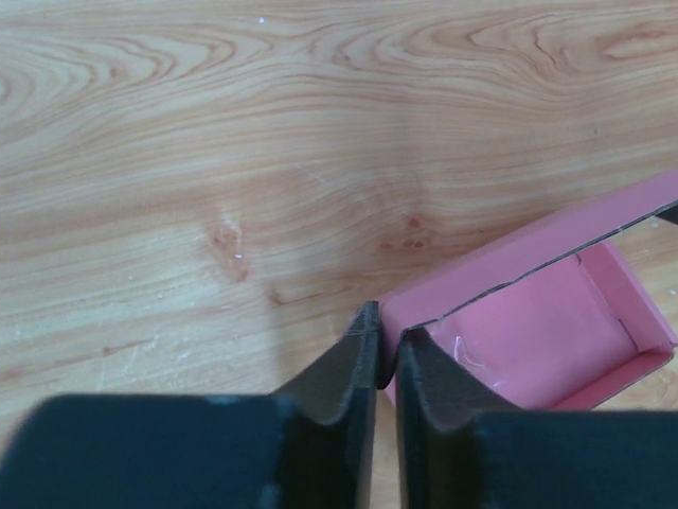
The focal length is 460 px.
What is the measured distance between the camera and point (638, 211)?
13.0cm

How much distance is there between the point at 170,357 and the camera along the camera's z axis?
0.216m

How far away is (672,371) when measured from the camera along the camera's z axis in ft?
0.781

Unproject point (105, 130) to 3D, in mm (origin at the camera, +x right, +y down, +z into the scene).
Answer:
(-107, -57, 224)

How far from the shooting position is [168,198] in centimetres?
22.3

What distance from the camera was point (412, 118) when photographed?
23.8cm

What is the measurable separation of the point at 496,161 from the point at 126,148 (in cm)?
18.4

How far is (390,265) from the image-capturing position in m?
0.230

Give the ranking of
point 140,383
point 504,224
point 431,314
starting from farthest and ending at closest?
point 504,224 > point 140,383 > point 431,314

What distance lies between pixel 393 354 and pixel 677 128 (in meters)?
0.265

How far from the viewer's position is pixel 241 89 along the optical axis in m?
0.231

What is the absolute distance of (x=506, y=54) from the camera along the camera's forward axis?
0.247m

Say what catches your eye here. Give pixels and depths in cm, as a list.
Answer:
- box (538, 330): 22.4 cm

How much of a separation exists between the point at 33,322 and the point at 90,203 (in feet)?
0.188

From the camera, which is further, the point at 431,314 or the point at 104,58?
the point at 104,58

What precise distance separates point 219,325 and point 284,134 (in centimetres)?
9.7

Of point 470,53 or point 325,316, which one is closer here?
point 325,316

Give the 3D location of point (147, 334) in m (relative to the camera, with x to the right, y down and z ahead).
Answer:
(-0.086, 0.036, 0.216)
